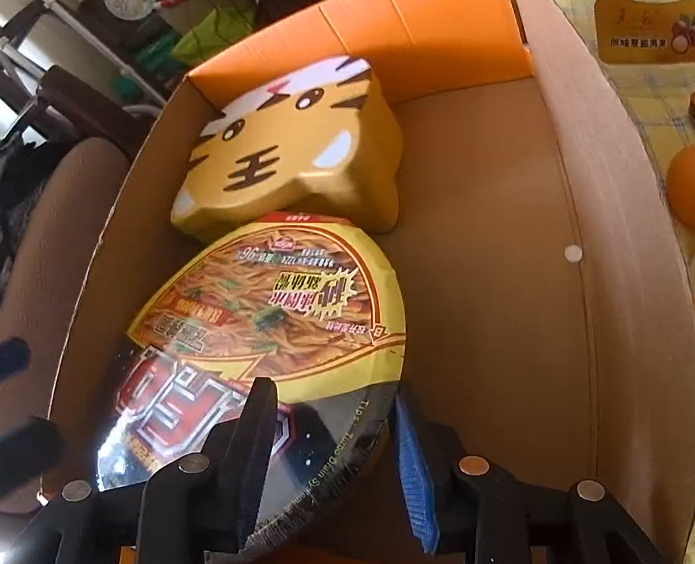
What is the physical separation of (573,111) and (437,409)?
0.461ft

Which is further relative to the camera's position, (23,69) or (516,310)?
(23,69)

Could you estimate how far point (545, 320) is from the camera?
15.7 cm

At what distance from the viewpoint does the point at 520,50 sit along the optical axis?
19.8cm

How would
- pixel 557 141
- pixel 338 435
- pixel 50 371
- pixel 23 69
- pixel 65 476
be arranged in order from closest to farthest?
pixel 338 435, pixel 65 476, pixel 557 141, pixel 50 371, pixel 23 69

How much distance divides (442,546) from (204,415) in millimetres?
104

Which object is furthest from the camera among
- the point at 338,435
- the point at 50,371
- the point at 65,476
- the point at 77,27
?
the point at 77,27

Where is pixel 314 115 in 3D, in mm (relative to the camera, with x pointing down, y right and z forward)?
(-89, -17, 201)

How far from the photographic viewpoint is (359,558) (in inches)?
5.71

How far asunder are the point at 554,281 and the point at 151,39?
5.443 feet

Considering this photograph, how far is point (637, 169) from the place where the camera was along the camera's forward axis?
83 mm

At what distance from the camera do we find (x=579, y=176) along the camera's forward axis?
151 mm

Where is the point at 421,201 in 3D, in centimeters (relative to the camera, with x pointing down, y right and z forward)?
(-4.4, 4.1, 21.3)

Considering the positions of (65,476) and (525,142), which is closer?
(65,476)

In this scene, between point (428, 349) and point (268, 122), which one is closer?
point (428, 349)

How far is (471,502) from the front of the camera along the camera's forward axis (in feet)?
0.22

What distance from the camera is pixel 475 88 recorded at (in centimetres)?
23.0

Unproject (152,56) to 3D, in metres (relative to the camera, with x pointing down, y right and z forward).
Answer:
(-0.827, -0.699, 1.157)

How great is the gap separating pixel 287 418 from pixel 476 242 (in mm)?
123

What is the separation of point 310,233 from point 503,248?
91mm

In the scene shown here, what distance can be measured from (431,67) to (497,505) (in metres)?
0.24

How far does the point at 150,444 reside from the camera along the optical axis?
140 millimetres

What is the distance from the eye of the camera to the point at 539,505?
6.5cm
